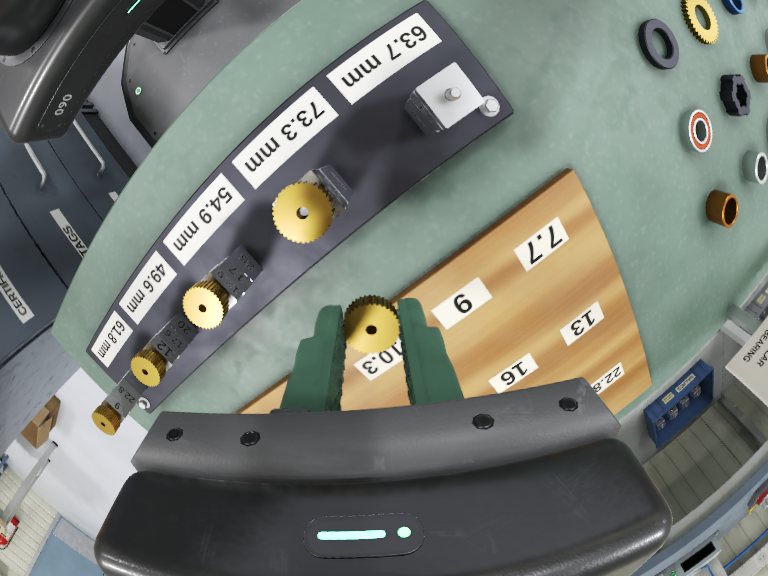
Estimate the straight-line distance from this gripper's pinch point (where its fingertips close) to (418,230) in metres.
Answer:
0.108

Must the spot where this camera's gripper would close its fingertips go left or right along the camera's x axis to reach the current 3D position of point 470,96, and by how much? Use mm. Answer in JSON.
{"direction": "right", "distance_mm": 47}

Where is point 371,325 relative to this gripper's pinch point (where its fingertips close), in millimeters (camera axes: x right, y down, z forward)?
(0, 3, 1)

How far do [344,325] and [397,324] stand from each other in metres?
0.024

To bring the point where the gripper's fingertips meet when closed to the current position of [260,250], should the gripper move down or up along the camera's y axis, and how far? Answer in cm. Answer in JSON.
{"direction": "up", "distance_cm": 4.2}

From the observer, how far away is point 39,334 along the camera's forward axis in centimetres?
37.3

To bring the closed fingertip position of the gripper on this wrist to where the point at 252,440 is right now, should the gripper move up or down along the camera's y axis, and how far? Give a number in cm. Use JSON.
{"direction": "down", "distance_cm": 1.8}

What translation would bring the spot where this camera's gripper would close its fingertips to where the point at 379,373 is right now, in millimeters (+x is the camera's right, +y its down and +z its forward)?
(2, 56, 120)

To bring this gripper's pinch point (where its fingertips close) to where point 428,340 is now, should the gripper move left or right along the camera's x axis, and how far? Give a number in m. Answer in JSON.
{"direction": "right", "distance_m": 0.022}

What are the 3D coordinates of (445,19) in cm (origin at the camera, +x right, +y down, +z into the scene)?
(4.3, -18.8, 18.8)

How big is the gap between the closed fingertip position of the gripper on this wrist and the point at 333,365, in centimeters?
4.9

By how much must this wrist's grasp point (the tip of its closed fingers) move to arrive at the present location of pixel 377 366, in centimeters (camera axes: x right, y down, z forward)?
(0.1, 4.9, 11.7)

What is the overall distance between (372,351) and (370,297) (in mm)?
25

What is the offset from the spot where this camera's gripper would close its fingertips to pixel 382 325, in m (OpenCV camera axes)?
(0.005, 0.001, -0.009)

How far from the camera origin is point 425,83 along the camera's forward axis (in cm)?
14.0

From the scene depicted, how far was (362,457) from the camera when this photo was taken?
0.202ft

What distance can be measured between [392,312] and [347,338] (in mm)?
24

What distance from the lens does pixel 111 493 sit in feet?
5.401

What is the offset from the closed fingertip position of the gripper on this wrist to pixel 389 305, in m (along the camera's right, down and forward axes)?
(0.009, -0.007, -0.006)

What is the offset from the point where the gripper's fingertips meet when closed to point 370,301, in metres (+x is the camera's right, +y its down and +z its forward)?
(0.000, -0.009, -0.011)
